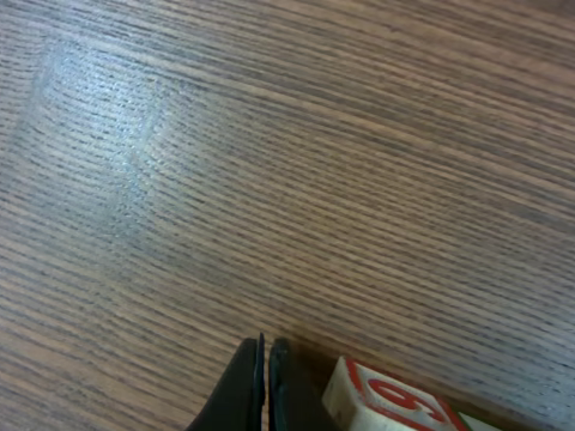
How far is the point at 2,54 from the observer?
0.368 feet

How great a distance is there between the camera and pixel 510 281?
0.353ft

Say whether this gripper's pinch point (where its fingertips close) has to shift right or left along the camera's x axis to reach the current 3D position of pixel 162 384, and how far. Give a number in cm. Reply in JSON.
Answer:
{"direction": "left", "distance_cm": 3.1}

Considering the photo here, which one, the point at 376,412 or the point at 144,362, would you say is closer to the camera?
the point at 376,412

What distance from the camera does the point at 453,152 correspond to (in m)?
0.108

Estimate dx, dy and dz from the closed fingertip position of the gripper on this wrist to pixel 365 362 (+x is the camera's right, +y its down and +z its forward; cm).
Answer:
(2.7, 0.6, 1.4)

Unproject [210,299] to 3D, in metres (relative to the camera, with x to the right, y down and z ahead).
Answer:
(-0.022, 0.024, 0.110)

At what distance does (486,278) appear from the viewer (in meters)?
0.108

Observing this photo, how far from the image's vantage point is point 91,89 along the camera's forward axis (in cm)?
11.1

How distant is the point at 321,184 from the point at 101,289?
7.1 cm

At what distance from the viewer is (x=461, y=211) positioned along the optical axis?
0.355 feet

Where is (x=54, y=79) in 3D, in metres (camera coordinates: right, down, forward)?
(-0.070, -0.041, 0.112)

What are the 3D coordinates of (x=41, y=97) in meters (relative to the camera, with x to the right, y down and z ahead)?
(-0.074, -0.036, 0.112)

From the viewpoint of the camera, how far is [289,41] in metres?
0.110

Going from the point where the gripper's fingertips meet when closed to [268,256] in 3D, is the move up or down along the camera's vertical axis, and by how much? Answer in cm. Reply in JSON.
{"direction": "up", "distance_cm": 2.3}

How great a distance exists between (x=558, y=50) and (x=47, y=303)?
0.161 m

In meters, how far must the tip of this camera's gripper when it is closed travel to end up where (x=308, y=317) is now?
0.019

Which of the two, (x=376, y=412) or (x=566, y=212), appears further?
(x=566, y=212)

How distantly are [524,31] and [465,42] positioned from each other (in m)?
0.016

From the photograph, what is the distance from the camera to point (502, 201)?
108 mm

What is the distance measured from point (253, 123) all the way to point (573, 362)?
10.8 cm

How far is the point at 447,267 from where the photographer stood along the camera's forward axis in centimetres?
10.8

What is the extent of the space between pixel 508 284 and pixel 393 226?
0.034 metres

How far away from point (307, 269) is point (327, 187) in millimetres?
24
